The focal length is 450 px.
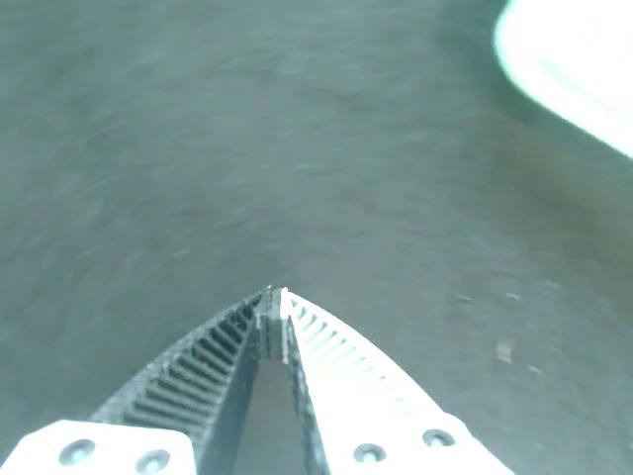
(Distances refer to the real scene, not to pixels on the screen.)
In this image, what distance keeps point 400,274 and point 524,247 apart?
0.142ft

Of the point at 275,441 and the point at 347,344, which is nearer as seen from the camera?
the point at 347,344

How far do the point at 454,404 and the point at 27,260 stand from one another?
6.24 inches

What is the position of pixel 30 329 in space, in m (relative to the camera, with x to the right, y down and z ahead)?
(-0.102, 0.033, 0.160)

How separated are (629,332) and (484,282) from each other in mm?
48

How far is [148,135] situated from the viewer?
164mm

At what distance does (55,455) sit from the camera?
0.069 m

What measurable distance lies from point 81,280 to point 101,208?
27 mm

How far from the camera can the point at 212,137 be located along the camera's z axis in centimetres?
16.2

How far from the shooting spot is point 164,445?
0.234 feet

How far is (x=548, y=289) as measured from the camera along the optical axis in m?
0.152

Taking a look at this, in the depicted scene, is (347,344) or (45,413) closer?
(347,344)

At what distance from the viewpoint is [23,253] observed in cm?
16.2

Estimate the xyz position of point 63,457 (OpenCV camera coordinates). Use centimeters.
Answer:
(-3.9, 3.5, 7.0)

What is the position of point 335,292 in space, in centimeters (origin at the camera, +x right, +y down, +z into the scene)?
(0.7, 1.9, 15.6)

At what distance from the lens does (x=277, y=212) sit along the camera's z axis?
0.522 feet

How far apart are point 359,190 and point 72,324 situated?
11.2 centimetres

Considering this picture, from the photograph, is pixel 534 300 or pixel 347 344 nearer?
pixel 347 344

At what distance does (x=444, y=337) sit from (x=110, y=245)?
0.402 ft

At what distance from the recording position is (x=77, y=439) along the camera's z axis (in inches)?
2.85

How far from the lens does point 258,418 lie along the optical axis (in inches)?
5.91
